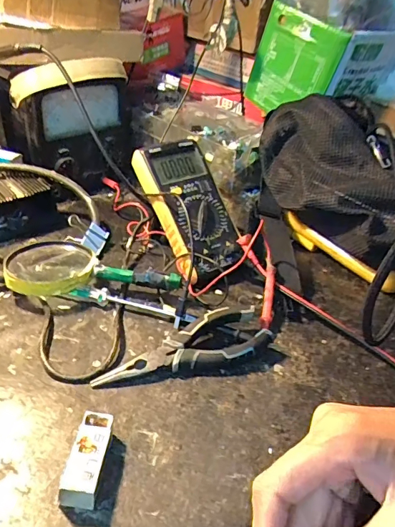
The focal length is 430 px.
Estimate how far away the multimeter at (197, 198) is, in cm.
49.0
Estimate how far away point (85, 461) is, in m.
0.28
